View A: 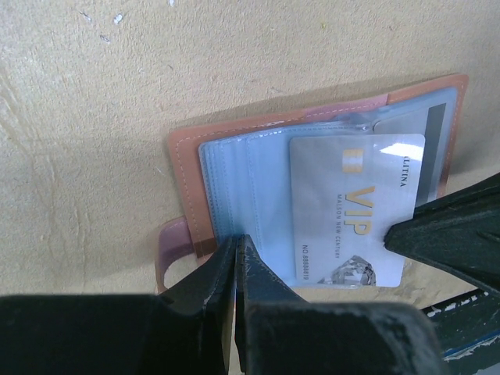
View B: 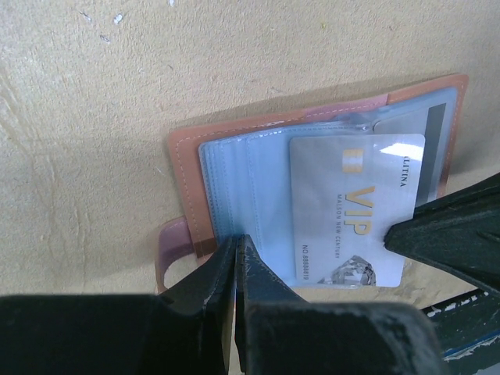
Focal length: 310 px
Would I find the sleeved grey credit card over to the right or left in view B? right
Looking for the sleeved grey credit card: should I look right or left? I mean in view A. right
